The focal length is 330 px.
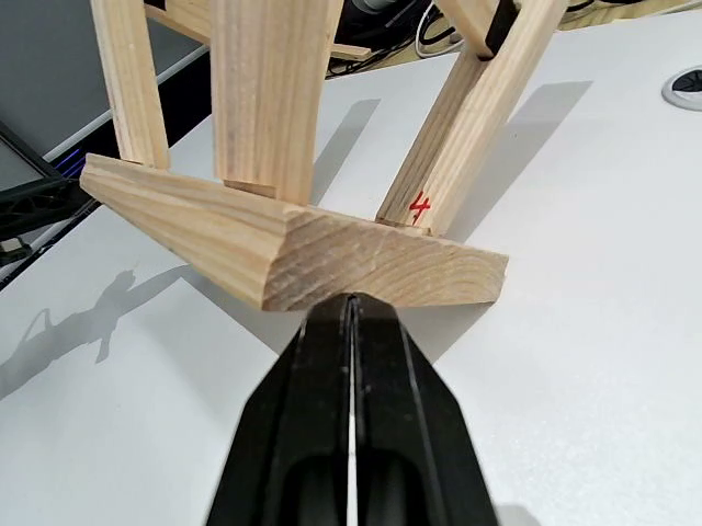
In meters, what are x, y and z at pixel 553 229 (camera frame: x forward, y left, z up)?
(0.192, -0.117, 0.030)

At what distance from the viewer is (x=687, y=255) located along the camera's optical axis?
0.154 metres

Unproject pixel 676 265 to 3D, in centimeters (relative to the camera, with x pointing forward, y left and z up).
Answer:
(15.3, -15.1, 0.7)

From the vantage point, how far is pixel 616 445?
0.123 metres

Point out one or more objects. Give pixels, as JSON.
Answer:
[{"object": "cable grommet", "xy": [686, 89]}]

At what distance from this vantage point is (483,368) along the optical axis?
0.160m

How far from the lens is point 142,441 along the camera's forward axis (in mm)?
225

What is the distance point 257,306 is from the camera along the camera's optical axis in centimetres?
8.6

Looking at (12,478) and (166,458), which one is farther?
(12,478)

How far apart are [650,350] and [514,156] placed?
16.2cm

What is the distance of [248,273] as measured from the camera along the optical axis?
88mm

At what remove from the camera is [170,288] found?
0.335m

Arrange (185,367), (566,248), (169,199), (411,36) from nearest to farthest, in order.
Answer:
(169,199) → (566,248) → (185,367) → (411,36)

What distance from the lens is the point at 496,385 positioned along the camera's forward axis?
6.03 inches

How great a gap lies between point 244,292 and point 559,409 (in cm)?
13.4

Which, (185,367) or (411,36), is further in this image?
(411,36)

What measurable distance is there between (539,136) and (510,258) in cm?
11.9

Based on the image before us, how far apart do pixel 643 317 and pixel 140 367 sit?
0.332 meters
